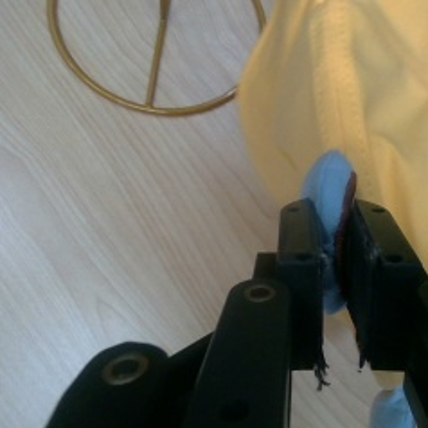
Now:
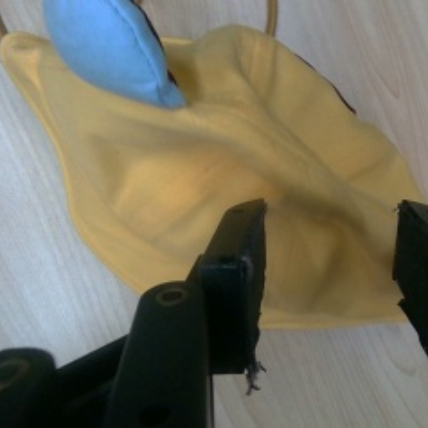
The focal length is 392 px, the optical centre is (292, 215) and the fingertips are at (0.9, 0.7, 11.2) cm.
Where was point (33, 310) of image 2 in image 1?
[131, 265]
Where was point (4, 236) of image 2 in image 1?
[101, 213]
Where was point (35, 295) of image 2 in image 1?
[129, 253]
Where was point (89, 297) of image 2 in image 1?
[170, 248]
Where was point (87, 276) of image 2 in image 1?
[166, 232]
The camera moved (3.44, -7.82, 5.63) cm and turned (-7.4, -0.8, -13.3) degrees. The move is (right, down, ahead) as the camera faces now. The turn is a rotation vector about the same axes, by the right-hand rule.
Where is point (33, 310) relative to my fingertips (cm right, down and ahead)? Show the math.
In image 1: (131, 265)
Lens distortion: small
Corrected for the turn = (131, 265) rotated by (7.4, 0.8, 13.3) degrees = (136, 177)
Parallax in y = 177 − 310 = -133 px
Pixels from centre = 177 − 215 = -38 px
Depth = (focal length × move down − pixels from centre × move ahead) / parallax = (392 × (-7.82) − (-38) × 5.63) / (-133) = (-3065.44 − (-213.94)) / (-133) = -2851.5 / (-133) = 21.4 cm
Right of the camera ≈ -14.3 cm
Down from the camera ≈ 5.3 cm
Offset = (right, down, depth) − fingertips = (-14.3, 5.3, 21.4) − (0.9, 0.7, 11.2) = (-15.2, 4.6, 10.2) cm
Between the fingers? no
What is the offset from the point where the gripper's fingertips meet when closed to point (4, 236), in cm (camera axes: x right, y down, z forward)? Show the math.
In image 1: (101, 213)
Lens distortion: small
Corrected for the turn = (101, 213) rotated by (7.4, 0.8, 13.3) degrees = (116, 119)
Parallax in y = 119 − 236 = -117 px
Pixels from centre = 119 − 215 = -96 px
Depth = (focal length × move down − pixels from centre × move ahead) / parallax = (392 × (-7.82) − (-96) × 5.63) / (-117) = (-3065.44 − (-540.48)) / (-117) = -2524.96 / (-117) = 21.6 cm
Right of the camera = (x − centre x) × depth / focal length = (4 − 292) × 21.6 / 392 = -15.9 cm
Down from the camera = (y − centre y) × depth / focal length = (236 − 215) × 21.6 / 392 = 1.2 cm
Offset = (right, down, depth) − fingertips = (-15.9, 1.2, 21.6) − (0.9, 0.7, 11.2) = (-16.8, 0.5, 10.4) cm
Between the fingers? no
